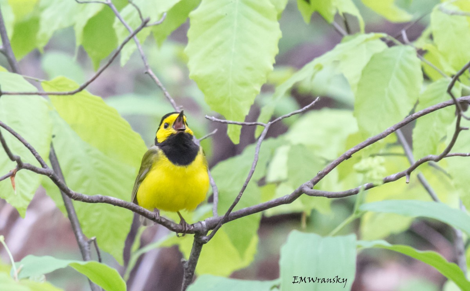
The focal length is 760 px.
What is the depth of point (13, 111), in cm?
49.3
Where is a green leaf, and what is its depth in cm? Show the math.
Location: (96, 160)
Edges: (72, 81), (121, 262)
Apparent size = √((121 − 72)² + (262 − 81)²) = 188 px
Physical size ≈ 14.3 cm
Depth = focal length × physical size ÷ apparent size = 760 × 14.3 ÷ 188 = 57.8 cm
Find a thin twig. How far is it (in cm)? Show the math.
Location: (254, 166)
Edges: (205, 241), (317, 97)
Apparent size = √((317 − 205)² + (241 − 97)²) = 182 px
Physical size ≈ 12.1 cm
Depth = focal length × physical size ÷ apparent size = 760 × 12.1 ÷ 182 = 50.5 cm
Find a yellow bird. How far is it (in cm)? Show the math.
Location: (172, 170)
Edges: (181, 110), (183, 232)
Apparent size = √((183 − 181)² + (232 − 110)²) = 122 px
Physical size ≈ 11.1 cm
Depth = focal length × physical size ÷ apparent size = 760 × 11.1 ÷ 122 = 69.1 cm
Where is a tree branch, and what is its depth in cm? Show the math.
Location: (192, 260)
Edges: (183, 290), (203, 231)
Apparent size = √((203 − 183)² + (290 − 231)²) = 62 px
Physical size ≈ 4.3 cm
Depth = focal length × physical size ÷ apparent size = 760 × 4.3 ÷ 62 = 52.7 cm
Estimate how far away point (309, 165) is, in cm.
61.6
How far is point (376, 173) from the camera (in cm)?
49.5
